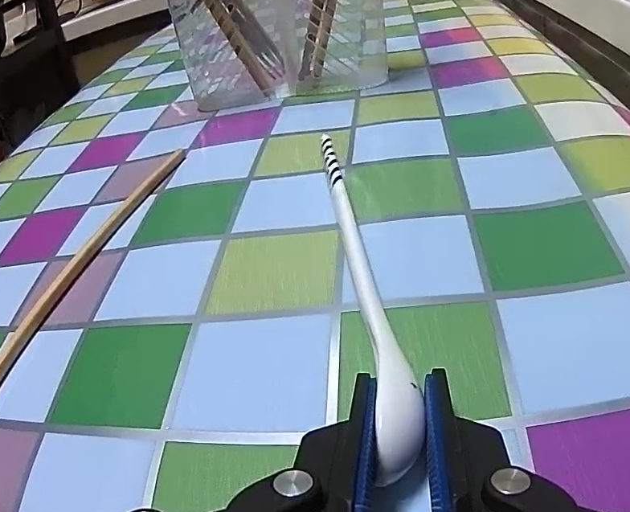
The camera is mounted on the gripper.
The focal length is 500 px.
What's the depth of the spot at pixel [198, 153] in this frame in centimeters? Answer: 28.9
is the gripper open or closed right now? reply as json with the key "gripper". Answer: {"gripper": "closed"}
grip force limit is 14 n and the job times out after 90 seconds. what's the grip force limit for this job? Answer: the grip force limit is 14 n.
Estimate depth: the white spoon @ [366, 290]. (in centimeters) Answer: 16.3
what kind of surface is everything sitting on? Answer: a table with a colorful checkered cover
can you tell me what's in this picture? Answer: a black gripper with blue pads is holding a white spoon with a striped handle tip over a colorful checkered table, with a thin wooden stick to the left and a clear container with sticks at the back.
